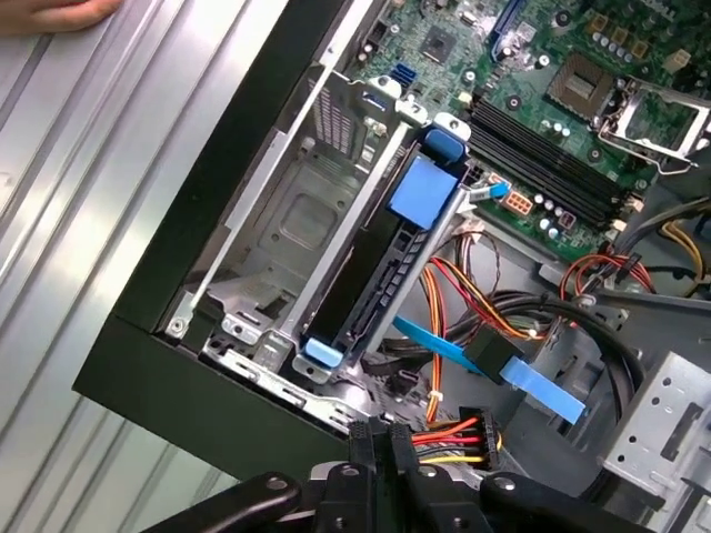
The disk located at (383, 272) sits 20cm from the camera.
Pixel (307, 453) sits 18cm from the camera.
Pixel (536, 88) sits 33cm from the camera.
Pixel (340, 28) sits 18cm from the camera.
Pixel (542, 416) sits 31cm from the camera.
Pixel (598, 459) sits 20cm from the camera.
